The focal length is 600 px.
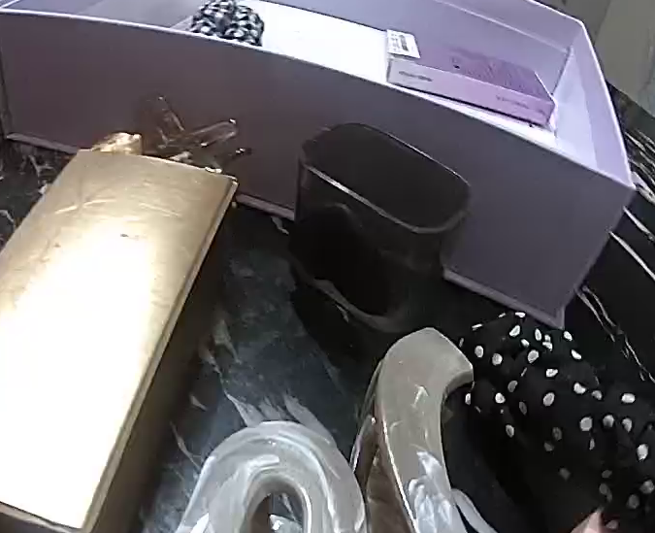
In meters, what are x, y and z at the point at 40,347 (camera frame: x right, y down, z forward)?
(-0.054, 0.014, 0.102)

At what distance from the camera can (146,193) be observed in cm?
14.0

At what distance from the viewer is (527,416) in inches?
5.20

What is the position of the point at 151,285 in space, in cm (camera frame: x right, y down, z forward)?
(-3.6, 0.3, 12.0)

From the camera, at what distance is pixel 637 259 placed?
24.3 centimetres

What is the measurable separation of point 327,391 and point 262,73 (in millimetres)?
95

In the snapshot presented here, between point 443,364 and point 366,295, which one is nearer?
point 443,364

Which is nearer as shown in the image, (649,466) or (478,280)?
(649,466)

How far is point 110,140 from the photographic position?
0.539 ft

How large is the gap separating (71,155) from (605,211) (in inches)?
7.35

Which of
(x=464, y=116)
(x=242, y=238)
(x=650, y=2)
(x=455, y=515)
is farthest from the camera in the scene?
(x=650, y=2)

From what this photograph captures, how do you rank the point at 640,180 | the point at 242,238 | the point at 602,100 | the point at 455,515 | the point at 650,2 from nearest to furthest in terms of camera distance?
1. the point at 455,515
2. the point at 242,238
3. the point at 602,100
4. the point at 640,180
5. the point at 650,2

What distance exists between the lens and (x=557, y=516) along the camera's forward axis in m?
0.130

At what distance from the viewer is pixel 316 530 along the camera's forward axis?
0.295ft

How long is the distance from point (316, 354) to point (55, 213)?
0.258 ft

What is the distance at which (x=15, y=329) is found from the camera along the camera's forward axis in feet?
0.339

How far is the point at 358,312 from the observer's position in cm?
17.2

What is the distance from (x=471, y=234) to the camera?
0.607 feet

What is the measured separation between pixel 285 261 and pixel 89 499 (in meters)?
0.115

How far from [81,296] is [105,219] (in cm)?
2.5

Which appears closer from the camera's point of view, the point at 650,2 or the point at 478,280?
the point at 478,280

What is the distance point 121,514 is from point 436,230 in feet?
0.314

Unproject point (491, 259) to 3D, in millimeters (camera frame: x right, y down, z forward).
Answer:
(53, -4, 188)
